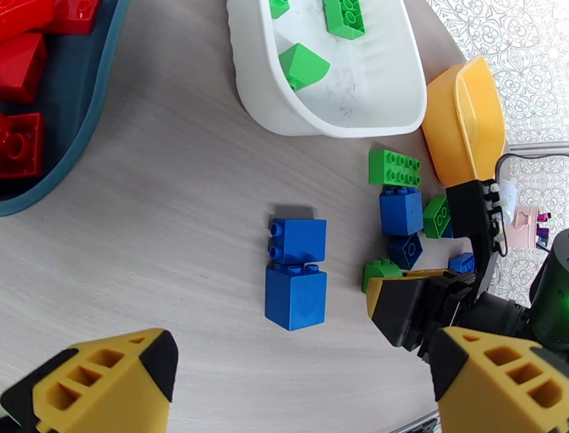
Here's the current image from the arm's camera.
Operator: How far in the gripper's pointing direction does the teal tray at pixel (79, 136) lie beyond the fingertips in centimetres? No need to be exact.
Robot: 3 centimetres
Operator: I need to point straight at the teal tray at pixel (79, 136). How much left/right, how much up/down in centimetres? No need to be exact.
Robot: Left: 8 centimetres and up: 7 centimetres
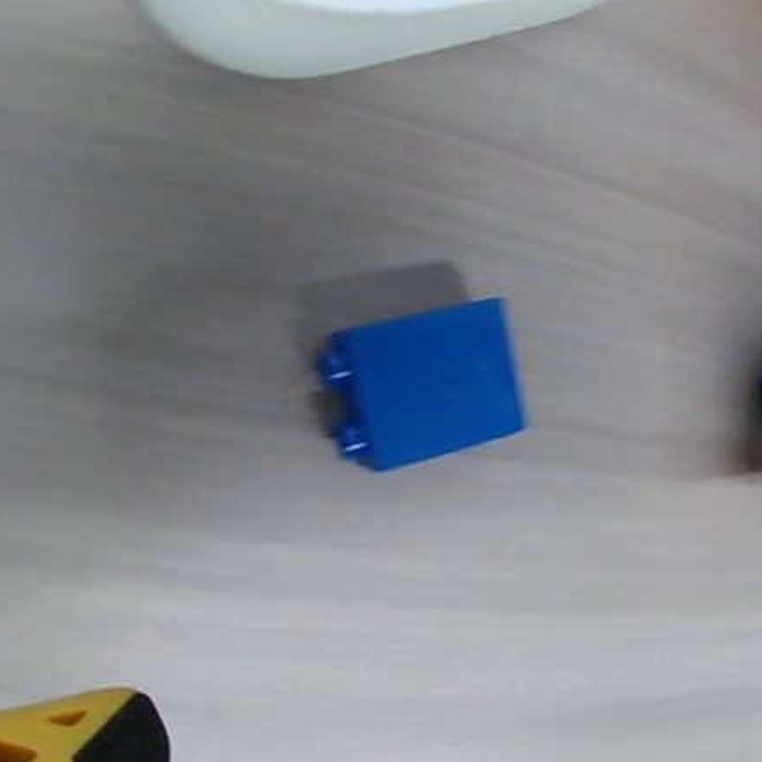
Operator: How far in the gripper's pointing direction does the blue lego at pixel (420, 385) lie beyond the fingertips in centimetres? No need to be exact.
Robot: 9 centimetres
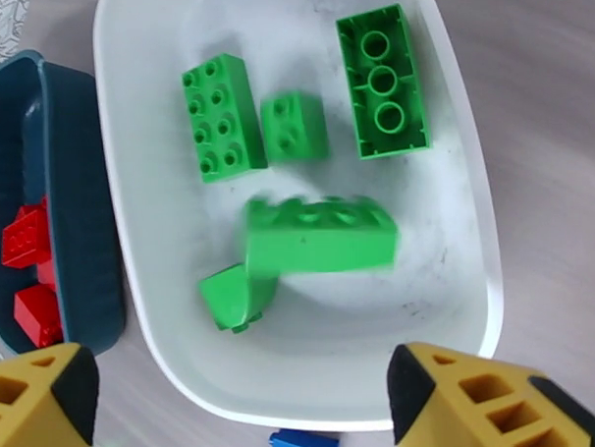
Operator: How far in the gripper's pointing direction does the long brick at pixel (322, 234) lie beyond the fingertips in centimetres? No need to be exact.
Robot: 7 centimetres
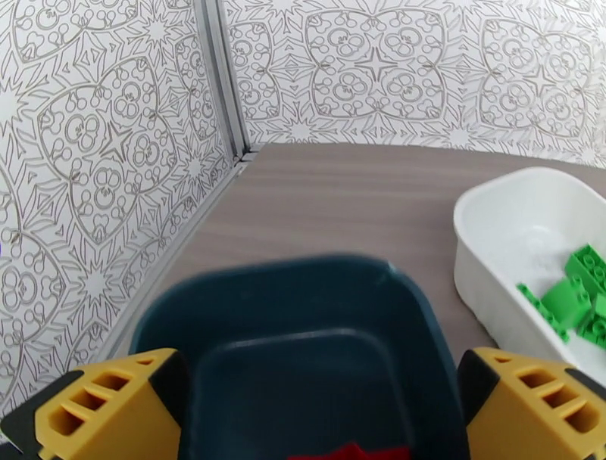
Operator: How far in the gripper's pointing direction does the teal tray at pixel (304, 303) lie beyond the fingertips in centimetres? No need to be exact.
Robot: 10 centimetres
